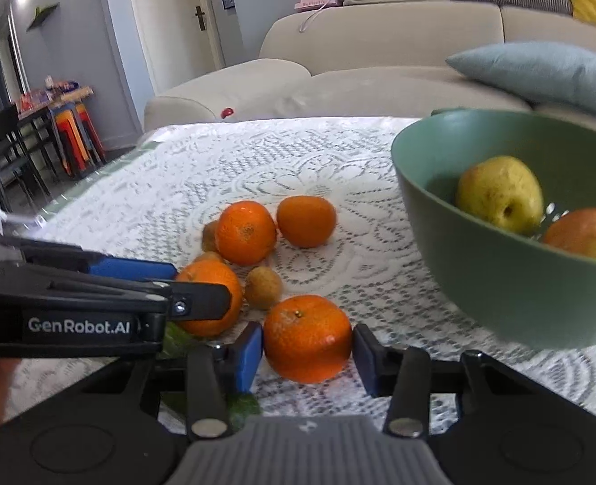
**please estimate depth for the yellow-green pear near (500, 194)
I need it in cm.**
It's 17.5 centimetres away.

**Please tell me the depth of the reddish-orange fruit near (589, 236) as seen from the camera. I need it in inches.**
Close to 4.8 inches.

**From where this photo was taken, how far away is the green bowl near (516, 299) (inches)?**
It's 4.3 inches away.

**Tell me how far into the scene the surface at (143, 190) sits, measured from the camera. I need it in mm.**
I'd say 433 millimetres.

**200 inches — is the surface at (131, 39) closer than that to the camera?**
Yes.

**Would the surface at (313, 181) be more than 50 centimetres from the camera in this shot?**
No.

